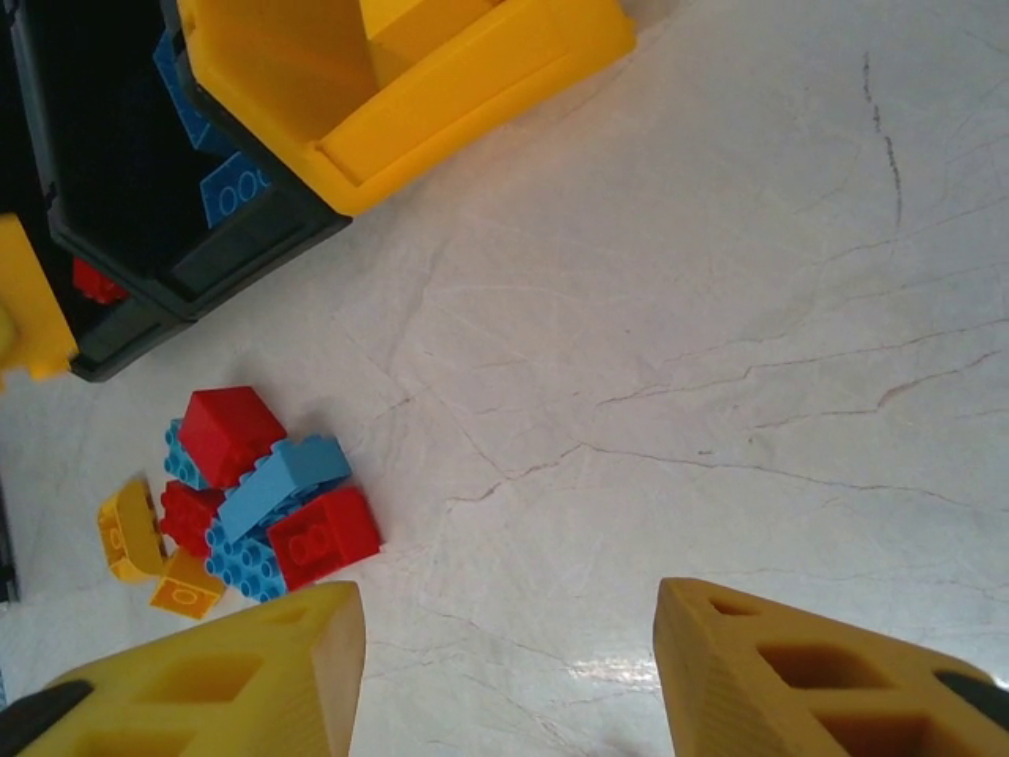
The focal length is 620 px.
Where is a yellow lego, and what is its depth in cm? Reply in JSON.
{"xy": [128, 519], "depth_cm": 38.6}
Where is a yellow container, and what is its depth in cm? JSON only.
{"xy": [331, 111], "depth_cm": 22.6}
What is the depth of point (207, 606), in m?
0.354
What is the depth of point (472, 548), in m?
0.248
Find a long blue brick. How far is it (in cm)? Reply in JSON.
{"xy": [292, 473], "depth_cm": 26.3}
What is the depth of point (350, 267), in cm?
27.7
